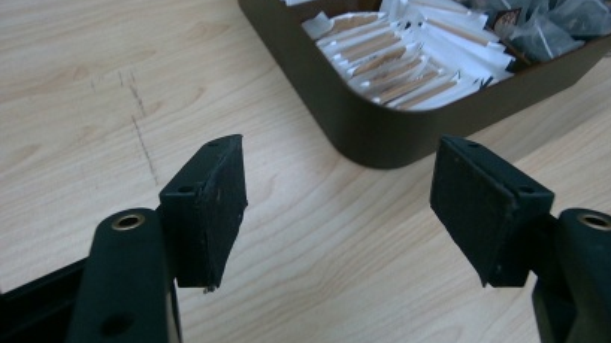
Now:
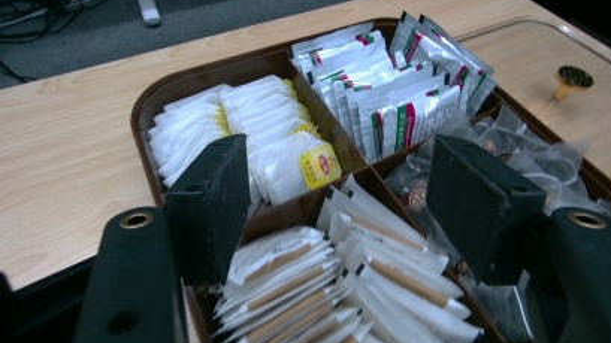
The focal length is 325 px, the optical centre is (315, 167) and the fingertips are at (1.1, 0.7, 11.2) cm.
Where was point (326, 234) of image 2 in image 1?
[388, 13]
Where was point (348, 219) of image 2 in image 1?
[406, 1]
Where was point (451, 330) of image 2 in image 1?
[490, 58]
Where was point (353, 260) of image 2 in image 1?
[414, 19]
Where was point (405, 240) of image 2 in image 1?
[453, 10]
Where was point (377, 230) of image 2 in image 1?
[430, 6]
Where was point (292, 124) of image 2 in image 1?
out of view
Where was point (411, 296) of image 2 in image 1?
[460, 38]
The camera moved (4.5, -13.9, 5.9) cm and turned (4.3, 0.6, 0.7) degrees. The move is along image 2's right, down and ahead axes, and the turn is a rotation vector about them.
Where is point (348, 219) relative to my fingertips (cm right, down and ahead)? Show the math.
In image 1: (406, 1)
Lens distortion: small
Without the rotation = (406, 1) rotated by (-4.3, -0.6, -0.7) degrees = (397, 30)
Disparity in y = 30 - 219 = -189 px
Pixels from centre = 30 - 167 = -137 px
Depth = (focal length · move down - pixels from centre · move ahead) / disparity = (325 · (-13.9) - (-137) · 5.9) / (-189) = (-4517.5 - (-808.3)) / (-189) = -3709.2 / (-189) = 19.6 cm
Right of the camera = (x - centre x) · depth / focal length = (348 - 315) · 19.6 / 325 = 2.0 cm
Down from the camera = (y - centre y) · depth / focal length = (219 - 167) · 19.6 / 325 = 3.1 cm
From the fingertips = (right, down, depth) - fingertips = (2.0, 3.1, 19.6) - (1.1, 0.7, 11.2) = (0.9, 2.4, 8.4) cm
Would closing now pinch that exact spot? no
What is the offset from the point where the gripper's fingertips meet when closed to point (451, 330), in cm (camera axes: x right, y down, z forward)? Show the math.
In image 1: (490, 58)
Lens distortion: small
Without the rotation = (490, 58) rotated by (-4.3, -0.6, -0.7) degrees = (481, 83)
Disparity in y = 83 - 330 = -247 px
Pixels from centre = 83 - 167 = -84 px
Depth = (focal length · move down - pixels from centre · move ahead) / disparity = (325 · (-13.9) - (-84) · 5.9) / (-247) = (-4517.5 - (-495.6)) / (-247) = -4021.9 / (-247) = 16.3 cm
Right of the camera = (x - centre x) · depth / focal length = (451 - 315) · 16.3 / 325 = 6.8 cm
Down from the camera = (y - centre y) · depth / focal length = (330 - 167) · 16.3 / 325 = 8.2 cm
From the fingertips = (right, down, depth) - fingertips = (6.8, 8.2, 16.3) - (1.1, 0.7, 11.2) = (5.7, 7.5, 5.1) cm
Would closing now pinch that exact spot? no
